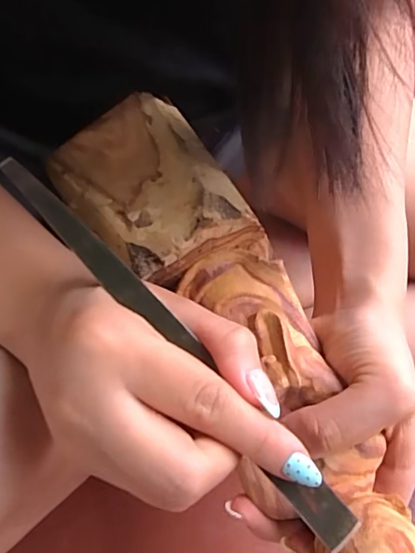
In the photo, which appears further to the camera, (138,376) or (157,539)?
(157,539)

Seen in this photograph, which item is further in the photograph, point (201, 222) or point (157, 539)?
point (157, 539)

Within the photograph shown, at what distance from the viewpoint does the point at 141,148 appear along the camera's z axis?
26.4 centimetres

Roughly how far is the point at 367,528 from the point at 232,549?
190mm

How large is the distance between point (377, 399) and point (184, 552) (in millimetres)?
220

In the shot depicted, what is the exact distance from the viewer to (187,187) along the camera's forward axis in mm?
239

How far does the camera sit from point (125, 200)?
0.822ft

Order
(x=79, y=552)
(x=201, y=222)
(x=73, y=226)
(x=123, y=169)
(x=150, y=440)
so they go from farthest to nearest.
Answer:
1. (x=79, y=552)
2. (x=123, y=169)
3. (x=201, y=222)
4. (x=73, y=226)
5. (x=150, y=440)

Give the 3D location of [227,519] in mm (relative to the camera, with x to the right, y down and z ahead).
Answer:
(14, 176, 341)

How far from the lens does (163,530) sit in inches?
13.26

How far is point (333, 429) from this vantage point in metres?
0.188

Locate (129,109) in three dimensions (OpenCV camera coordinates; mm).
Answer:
(-46, -98, 279)

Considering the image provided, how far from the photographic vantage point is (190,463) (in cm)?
15.3

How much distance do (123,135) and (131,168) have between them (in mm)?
26

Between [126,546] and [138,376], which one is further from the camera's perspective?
[126,546]

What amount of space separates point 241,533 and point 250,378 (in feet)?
0.725

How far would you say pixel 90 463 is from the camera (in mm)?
169

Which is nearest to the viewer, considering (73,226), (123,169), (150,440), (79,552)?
(150,440)

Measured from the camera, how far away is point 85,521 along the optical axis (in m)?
0.338

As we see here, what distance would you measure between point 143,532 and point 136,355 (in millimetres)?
235

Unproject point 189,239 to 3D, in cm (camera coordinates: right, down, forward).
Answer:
(-0.9, -1.8, 22.8)

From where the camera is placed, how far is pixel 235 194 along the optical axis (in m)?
0.239
